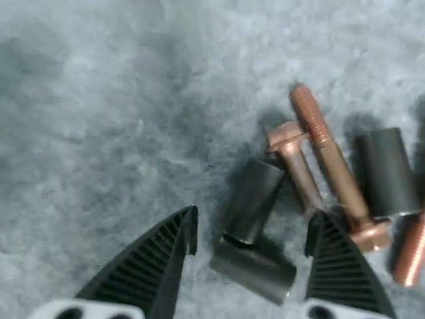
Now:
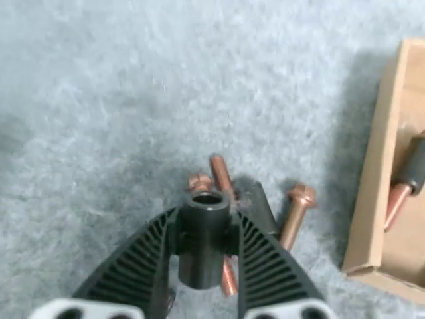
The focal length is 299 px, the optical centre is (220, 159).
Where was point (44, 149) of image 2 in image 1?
[91, 71]
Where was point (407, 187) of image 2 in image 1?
out of view
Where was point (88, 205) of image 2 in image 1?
[163, 150]
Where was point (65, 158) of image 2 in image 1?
[120, 84]
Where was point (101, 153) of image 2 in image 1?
[169, 74]
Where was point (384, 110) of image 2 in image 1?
out of view
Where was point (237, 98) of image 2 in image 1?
out of view
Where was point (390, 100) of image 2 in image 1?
out of view
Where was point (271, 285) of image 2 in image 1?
on the gripper
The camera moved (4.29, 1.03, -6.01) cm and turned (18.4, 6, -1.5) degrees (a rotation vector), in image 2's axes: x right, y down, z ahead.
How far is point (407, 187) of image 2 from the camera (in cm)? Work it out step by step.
Same point in image 1: out of view, so can't triangulate
Depth ≈ 17.8 cm
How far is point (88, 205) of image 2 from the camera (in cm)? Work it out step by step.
Same point in image 1: (163, 150)
Lens distortion: small
Without the rotation = (163, 150) rotated by (-18.4, -6, 1.5) degrees = (125, 248)
Parallax in y = 248 - 205 = 43 px
Pixels from centre = 248 - 159 = 89 px
Depth = (focal length · move down - pixels from centre · move ahead) / parallax = (299 · 1.03 - 89 · (-6.01)) / 43 = (307.97 - (-534.89)) / 43 = 842.86 / 43 = 19.6 cm
